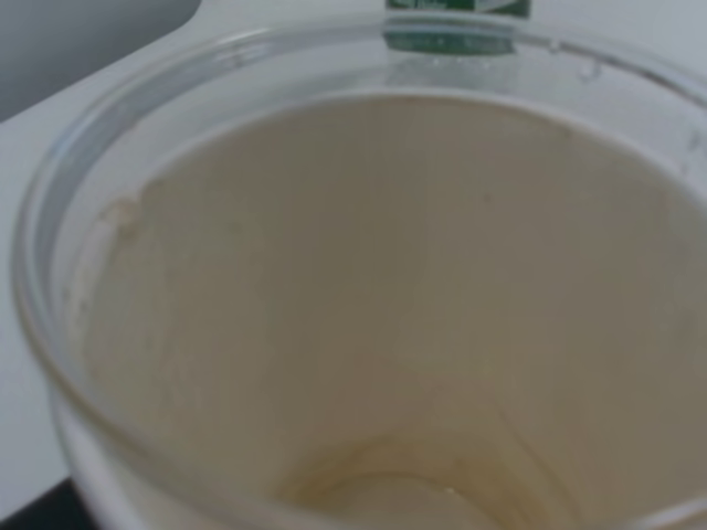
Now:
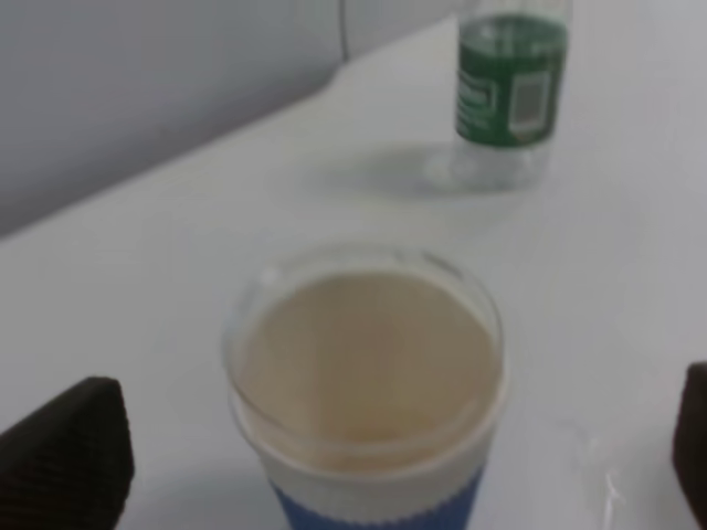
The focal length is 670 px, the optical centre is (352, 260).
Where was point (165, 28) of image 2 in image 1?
out of view
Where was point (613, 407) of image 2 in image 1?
out of view
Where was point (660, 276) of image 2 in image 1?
out of view
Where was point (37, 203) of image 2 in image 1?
out of view
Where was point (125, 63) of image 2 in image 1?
out of view
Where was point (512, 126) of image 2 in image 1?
out of view
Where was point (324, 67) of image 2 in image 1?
out of view
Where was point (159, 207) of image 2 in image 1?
out of view
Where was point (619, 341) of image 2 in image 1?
out of view
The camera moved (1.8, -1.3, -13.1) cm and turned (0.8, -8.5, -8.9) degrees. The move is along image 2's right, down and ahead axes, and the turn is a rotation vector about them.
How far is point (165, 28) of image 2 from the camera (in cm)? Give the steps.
Match in image 1: out of view, so can't triangulate
Depth ≈ 45.7 cm
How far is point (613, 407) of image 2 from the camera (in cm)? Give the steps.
Match in image 1: out of view, so can't triangulate
Depth ≈ 27.1 cm
